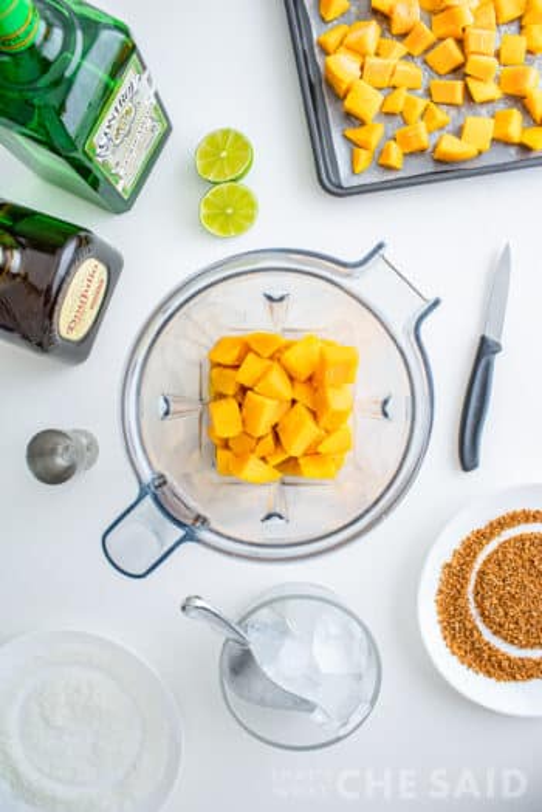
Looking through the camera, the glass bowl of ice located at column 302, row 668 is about 101.5cm away.
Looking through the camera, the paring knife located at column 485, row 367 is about 101.2cm away.
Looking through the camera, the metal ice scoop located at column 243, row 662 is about 101.5cm away.
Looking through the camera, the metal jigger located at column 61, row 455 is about 99.4cm away.
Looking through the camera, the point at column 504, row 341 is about 102.3cm away.
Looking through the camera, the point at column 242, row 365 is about 94.8cm away.
